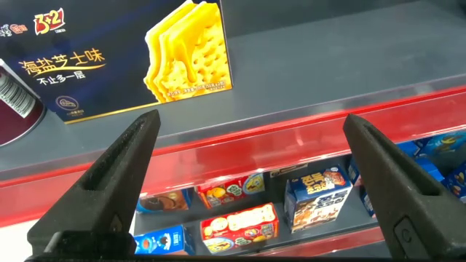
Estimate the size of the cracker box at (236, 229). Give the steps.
Physical span ~ 14.3 cm
Endpoints: (202, 238), (277, 219)
Span in the image = sqrt((277 - 202)**2 + (238 - 219)**2) = 77 px
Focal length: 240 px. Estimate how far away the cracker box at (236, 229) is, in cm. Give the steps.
Distance from the camera = focal length * physical span / span in the image = 240 * 14.3 / 77 = 44.6 cm
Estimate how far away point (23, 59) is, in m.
0.167
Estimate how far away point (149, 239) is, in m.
0.441
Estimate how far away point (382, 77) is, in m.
0.214
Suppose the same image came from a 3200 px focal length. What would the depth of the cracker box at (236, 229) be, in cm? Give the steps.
Distance from the camera = focal length * physical span / span in the image = 3200 * 14.3 / 77 = 594.3 cm
